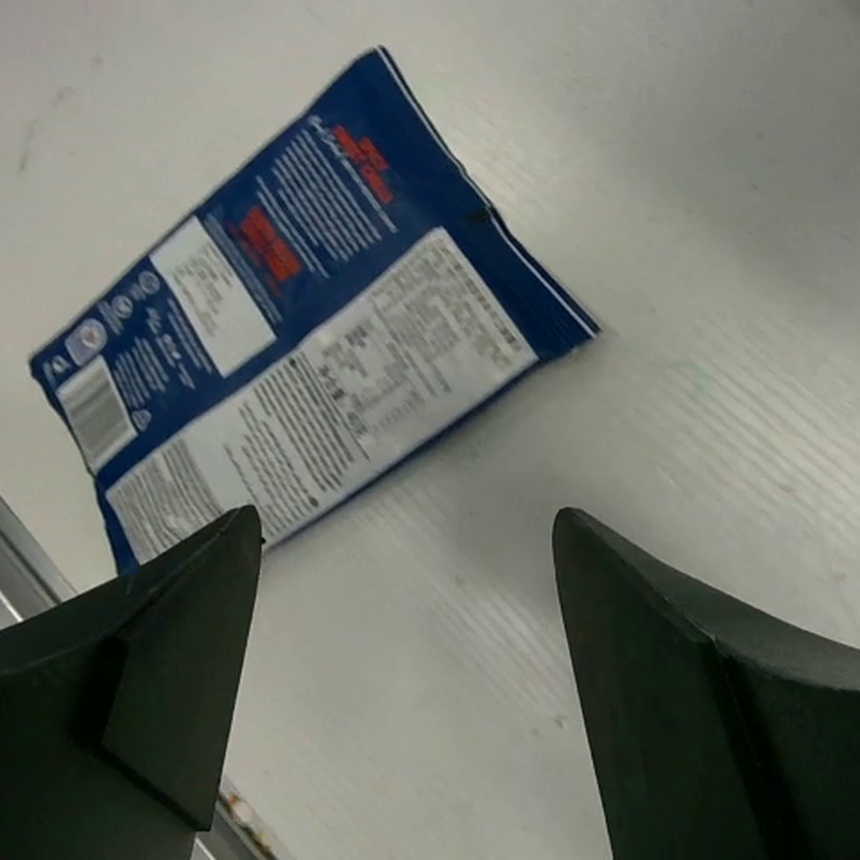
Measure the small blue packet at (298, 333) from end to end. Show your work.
True size ~ 18.8 cm
Edge pixels: (97, 487), (481, 193)
Apparent size = sqrt((481 - 97)**2 + (487 - 193)**2) = 484 px
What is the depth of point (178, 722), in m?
0.10
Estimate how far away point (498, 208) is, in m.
0.24
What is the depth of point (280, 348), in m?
0.26
